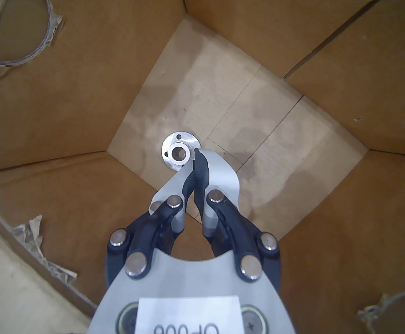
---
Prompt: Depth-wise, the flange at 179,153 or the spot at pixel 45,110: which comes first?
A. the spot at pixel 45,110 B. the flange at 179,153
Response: A. the spot at pixel 45,110

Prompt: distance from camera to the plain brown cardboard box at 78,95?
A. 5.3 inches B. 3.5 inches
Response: A. 5.3 inches

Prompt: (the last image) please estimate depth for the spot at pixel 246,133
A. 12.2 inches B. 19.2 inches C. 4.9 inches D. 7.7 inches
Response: D. 7.7 inches

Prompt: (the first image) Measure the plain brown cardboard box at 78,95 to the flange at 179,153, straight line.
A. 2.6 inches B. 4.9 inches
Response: B. 4.9 inches

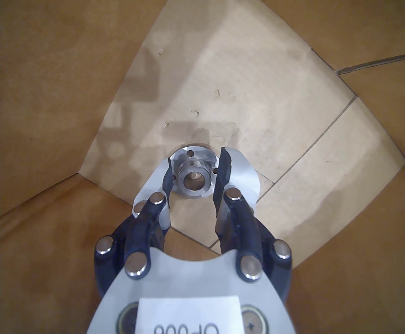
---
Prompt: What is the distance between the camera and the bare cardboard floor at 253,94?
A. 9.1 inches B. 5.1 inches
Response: B. 5.1 inches

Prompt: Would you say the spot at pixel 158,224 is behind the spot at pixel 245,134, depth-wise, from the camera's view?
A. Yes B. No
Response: B. No

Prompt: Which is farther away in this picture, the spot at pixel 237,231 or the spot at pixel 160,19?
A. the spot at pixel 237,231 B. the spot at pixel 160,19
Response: B. the spot at pixel 160,19

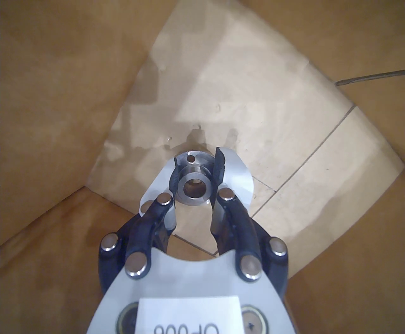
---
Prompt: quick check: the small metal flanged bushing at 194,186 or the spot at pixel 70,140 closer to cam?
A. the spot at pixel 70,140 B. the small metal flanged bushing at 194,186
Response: A. the spot at pixel 70,140

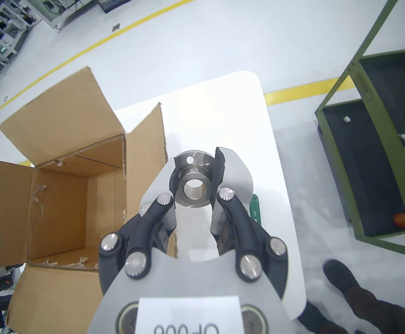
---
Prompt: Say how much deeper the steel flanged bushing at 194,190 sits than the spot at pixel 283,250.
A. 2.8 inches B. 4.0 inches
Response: A. 2.8 inches

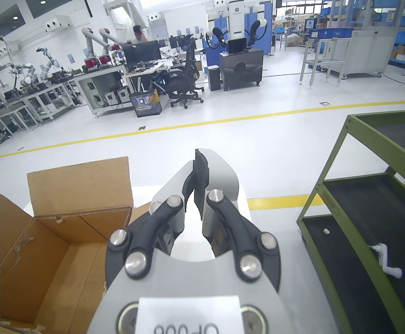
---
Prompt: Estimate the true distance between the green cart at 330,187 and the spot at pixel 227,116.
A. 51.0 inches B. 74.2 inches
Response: B. 74.2 inches

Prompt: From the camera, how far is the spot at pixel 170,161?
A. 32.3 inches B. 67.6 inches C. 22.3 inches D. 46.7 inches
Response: B. 67.6 inches

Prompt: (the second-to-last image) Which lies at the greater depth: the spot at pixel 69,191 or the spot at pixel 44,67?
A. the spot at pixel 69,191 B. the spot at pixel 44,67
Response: B. the spot at pixel 44,67

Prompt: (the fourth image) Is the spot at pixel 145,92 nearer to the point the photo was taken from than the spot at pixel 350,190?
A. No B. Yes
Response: A. No

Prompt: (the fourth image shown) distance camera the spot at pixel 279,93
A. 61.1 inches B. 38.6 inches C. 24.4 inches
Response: B. 38.6 inches

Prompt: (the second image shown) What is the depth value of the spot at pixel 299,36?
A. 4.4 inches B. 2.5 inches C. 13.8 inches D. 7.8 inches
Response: A. 4.4 inches

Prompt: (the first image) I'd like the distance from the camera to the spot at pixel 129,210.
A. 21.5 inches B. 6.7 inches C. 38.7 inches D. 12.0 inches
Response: B. 6.7 inches

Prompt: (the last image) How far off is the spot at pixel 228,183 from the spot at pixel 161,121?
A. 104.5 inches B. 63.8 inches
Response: A. 104.5 inches

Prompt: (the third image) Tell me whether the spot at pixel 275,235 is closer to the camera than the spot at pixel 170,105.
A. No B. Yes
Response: A. No

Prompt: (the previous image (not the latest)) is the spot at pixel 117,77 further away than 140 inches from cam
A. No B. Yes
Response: A. No

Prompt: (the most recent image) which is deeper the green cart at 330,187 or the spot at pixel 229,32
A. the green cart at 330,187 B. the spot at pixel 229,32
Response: B. the spot at pixel 229,32

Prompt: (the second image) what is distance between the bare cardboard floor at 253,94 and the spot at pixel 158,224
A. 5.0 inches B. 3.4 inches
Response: A. 5.0 inches

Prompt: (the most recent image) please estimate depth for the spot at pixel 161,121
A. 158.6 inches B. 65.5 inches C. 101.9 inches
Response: C. 101.9 inches

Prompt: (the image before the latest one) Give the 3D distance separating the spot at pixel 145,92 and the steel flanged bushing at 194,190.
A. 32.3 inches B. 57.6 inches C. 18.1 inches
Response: B. 57.6 inches

